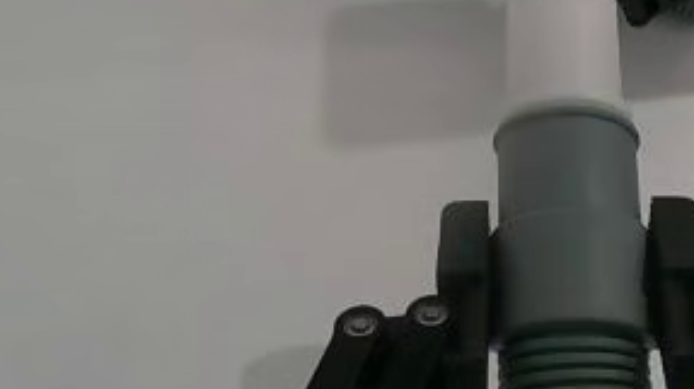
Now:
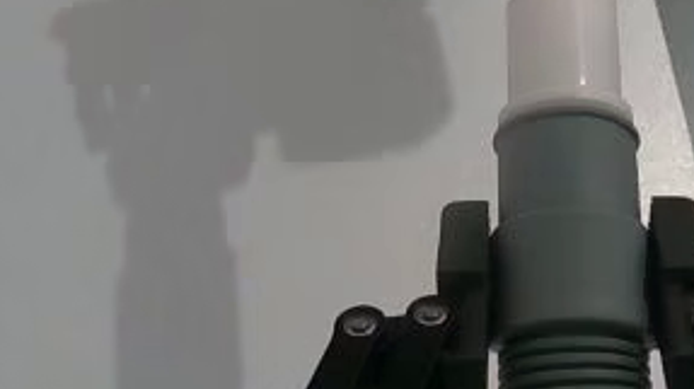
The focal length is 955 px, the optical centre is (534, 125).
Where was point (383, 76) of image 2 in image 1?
[675, 137]
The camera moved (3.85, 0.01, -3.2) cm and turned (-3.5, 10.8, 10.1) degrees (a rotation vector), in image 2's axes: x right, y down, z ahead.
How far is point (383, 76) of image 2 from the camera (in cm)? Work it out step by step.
Same point in image 1: (675, 137)
Lens distortion: small
With the camera's turn undone = (675, 137) rotated by (3.5, -10.8, -10.1) degrees = (490, 70)
Shift in x = 490 − 383 = 107 px
Pixels from centre = 490 − 534 = -44 px
Depth = (focal length × move right − pixels from centre × move ahead) ÷ shift = (955 × 3.85 − (-44) × (-3.2)) ÷ 107 = (3676.75 − 140.8) ÷ 107 = 3535.95 ÷ 107 = 33.0 cm
